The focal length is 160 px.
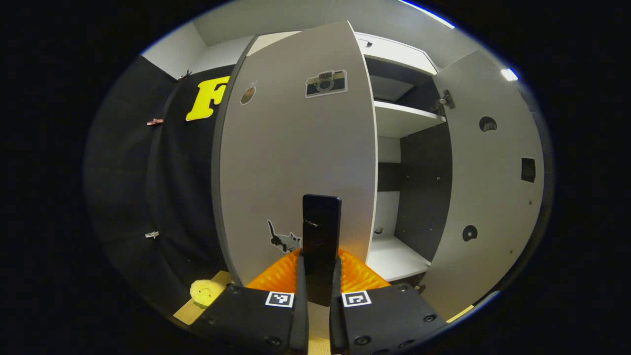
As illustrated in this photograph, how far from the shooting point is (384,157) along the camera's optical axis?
55.6 centimetres

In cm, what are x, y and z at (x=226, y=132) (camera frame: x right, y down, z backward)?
(-16.1, -9.9, -24.4)

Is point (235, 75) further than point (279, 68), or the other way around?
point (235, 75)

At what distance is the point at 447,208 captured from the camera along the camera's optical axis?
0.914ft

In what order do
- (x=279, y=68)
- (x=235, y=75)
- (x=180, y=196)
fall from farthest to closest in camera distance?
(x=180, y=196)
(x=235, y=75)
(x=279, y=68)

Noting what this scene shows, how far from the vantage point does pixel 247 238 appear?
0.240m

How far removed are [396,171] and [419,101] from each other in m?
0.315

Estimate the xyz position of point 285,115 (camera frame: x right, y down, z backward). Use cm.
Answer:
(-4.0, -10.1, -19.8)

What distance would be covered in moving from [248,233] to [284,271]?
169 mm

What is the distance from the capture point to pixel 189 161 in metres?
0.596

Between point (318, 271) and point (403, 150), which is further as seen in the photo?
point (403, 150)

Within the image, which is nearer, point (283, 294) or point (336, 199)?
point (283, 294)

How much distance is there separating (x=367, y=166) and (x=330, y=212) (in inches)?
2.73

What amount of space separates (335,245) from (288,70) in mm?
283

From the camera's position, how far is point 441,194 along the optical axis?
311 mm

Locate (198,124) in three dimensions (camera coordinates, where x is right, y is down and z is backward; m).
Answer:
(-0.582, -0.321, -0.591)

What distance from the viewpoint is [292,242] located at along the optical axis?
0.657 feet

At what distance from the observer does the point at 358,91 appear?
154 millimetres

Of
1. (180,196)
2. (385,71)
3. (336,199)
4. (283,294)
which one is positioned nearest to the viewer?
(283,294)

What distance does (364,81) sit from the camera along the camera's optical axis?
0.150 meters

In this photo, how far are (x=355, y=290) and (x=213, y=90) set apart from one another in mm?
992

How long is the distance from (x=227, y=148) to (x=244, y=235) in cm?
17.6

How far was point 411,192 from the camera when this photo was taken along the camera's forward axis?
0.473 metres
